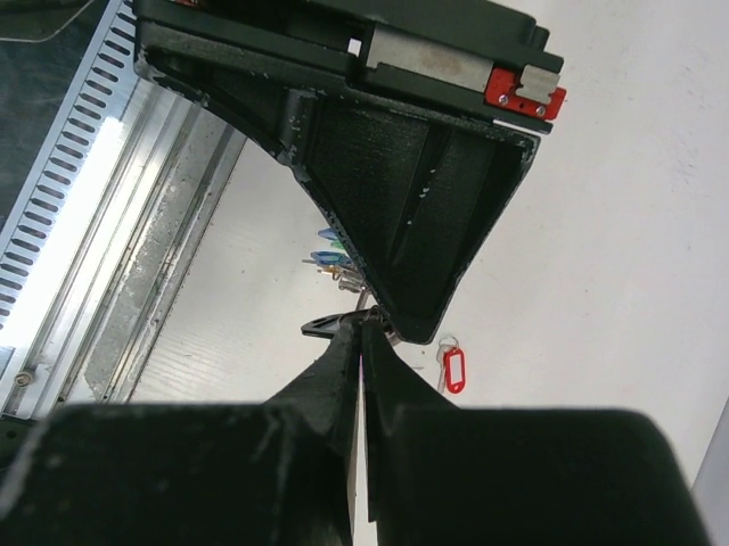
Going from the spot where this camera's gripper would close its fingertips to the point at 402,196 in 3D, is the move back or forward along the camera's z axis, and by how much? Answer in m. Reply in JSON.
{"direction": "back", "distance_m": 0.018}

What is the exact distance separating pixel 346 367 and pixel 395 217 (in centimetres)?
5.5

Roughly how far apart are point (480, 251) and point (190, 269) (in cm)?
27.5

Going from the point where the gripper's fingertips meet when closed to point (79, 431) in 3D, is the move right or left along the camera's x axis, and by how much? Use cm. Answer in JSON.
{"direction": "left", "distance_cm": 2.0}

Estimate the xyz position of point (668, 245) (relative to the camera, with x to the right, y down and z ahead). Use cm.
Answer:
(36.7, -3.8, 53.4)

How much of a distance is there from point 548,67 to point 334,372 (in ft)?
0.277

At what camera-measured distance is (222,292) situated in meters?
0.376

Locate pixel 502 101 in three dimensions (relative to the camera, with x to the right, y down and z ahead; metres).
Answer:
(0.032, -0.041, 0.104)

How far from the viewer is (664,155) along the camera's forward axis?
0.519 metres

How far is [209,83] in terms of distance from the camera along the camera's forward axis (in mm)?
110

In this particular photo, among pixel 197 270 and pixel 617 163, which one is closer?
pixel 197 270

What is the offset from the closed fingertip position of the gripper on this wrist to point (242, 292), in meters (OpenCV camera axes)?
(-0.105, -0.003, 0.231)

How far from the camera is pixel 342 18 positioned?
9.9 cm

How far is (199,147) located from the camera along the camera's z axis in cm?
36.1

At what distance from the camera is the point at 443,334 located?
447 mm

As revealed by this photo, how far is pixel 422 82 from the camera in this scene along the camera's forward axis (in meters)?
0.102

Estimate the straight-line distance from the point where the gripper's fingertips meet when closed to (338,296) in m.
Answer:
0.258

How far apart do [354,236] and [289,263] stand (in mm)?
260

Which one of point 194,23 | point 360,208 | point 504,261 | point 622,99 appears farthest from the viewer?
point 622,99

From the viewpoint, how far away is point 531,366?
48.6cm

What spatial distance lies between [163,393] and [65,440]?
0.378 m

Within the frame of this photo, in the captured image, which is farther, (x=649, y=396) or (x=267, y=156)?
(x=649, y=396)

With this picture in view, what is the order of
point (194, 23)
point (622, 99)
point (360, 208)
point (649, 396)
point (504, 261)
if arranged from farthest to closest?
point (649, 396)
point (622, 99)
point (504, 261)
point (360, 208)
point (194, 23)

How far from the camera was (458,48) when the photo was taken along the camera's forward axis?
0.098m

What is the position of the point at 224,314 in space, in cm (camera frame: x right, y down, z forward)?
(-12.1, 3.3, 37.8)

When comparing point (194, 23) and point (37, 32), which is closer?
point (194, 23)

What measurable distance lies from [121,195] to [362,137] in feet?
0.977
